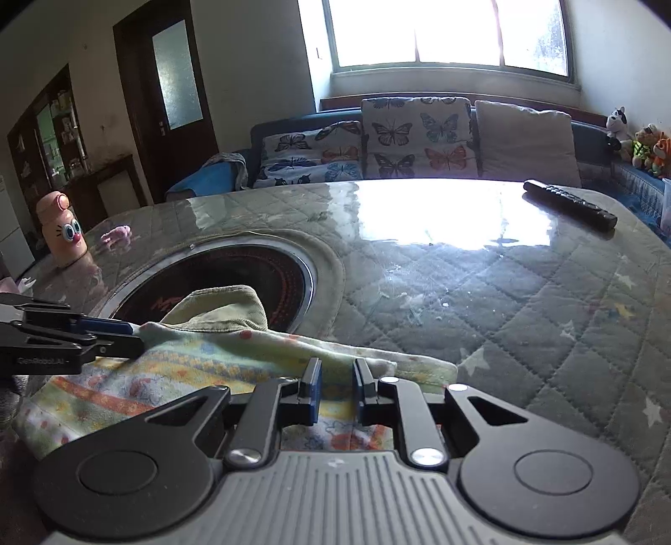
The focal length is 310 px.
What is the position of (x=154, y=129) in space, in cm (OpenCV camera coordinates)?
(-163.5, -145.7, 219.0)

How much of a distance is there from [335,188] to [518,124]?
4.735ft

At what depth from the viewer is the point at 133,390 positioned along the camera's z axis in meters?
0.168

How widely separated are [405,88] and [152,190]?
2299mm

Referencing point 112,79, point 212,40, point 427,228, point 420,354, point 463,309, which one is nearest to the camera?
point 420,354

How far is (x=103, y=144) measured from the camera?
2089 mm

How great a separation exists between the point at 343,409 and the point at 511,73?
2.701 metres

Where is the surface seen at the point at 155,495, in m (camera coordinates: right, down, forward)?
(-0.031, 0.036, 0.039)

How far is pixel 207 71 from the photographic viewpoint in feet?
5.403

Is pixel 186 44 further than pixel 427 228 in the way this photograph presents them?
Yes

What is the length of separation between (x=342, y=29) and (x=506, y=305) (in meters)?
2.744

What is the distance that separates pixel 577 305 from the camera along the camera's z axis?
0.671 ft

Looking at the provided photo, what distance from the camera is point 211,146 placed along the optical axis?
6.631 ft

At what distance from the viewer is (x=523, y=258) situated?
269 mm

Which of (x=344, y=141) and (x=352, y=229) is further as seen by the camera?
(x=344, y=141)

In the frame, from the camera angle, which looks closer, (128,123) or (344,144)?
(344,144)

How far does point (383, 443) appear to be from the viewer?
0.462ft

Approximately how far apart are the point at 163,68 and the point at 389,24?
6.427 feet

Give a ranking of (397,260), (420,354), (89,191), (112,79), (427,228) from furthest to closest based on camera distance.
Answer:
(89,191)
(112,79)
(427,228)
(397,260)
(420,354)

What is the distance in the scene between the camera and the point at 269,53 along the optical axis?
1.539 m

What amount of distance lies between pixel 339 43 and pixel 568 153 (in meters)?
1.953

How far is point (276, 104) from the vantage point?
1747 mm

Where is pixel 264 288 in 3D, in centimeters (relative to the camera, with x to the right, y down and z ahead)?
(-6.8, -0.2, 29.4)
